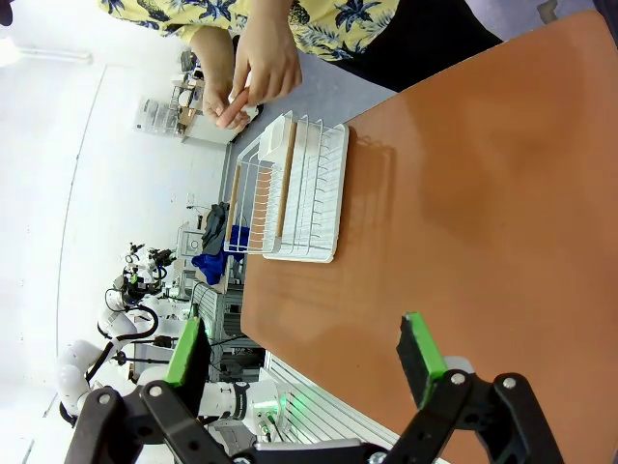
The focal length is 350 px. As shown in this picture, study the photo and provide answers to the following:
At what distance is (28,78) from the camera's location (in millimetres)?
4068

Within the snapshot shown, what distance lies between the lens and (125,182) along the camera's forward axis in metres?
5.177

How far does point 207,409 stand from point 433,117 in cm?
99.8

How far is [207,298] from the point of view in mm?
2332

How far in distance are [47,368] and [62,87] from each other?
4646mm

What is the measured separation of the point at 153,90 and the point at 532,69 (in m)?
6.225

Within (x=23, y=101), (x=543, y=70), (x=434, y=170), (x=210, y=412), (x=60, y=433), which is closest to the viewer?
(x=543, y=70)

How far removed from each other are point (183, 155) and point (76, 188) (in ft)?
6.423

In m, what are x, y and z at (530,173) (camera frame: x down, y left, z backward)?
(-0.079, -0.271, -0.367)

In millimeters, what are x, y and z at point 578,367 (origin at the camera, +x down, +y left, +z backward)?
(136, -282, -271)

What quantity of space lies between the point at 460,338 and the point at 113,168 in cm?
590.6

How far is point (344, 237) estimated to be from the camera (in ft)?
2.389

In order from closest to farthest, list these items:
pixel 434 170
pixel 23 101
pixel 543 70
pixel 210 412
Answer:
1. pixel 543 70
2. pixel 434 170
3. pixel 210 412
4. pixel 23 101

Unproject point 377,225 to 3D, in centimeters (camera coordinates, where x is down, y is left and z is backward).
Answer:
(-2.3, -12.3, -63.6)

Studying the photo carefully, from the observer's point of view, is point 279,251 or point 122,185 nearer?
point 279,251

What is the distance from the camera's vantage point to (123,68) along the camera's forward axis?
495.7cm

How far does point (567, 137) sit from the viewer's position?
320 mm

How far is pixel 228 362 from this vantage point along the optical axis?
2461 millimetres

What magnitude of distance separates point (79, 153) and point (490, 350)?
6076 mm

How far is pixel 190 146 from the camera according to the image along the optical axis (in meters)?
5.766

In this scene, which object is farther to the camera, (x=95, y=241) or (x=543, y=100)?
(x=95, y=241)

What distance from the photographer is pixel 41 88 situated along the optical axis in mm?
4222

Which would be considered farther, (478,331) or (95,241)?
(95,241)
